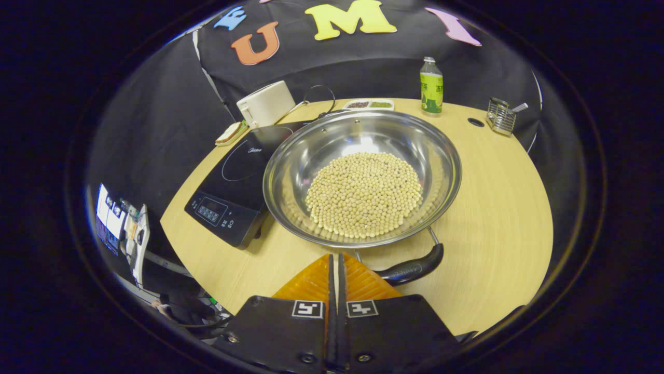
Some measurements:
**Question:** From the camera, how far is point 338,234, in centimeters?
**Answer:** 21.5 centimeters

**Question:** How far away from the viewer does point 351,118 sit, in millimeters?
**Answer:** 288 millimeters

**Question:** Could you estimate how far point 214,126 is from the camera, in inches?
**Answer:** 30.2 inches

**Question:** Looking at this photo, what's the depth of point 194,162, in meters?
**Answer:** 0.847 meters

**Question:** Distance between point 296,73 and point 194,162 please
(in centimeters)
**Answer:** 92.8 centimeters

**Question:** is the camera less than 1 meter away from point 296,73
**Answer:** yes

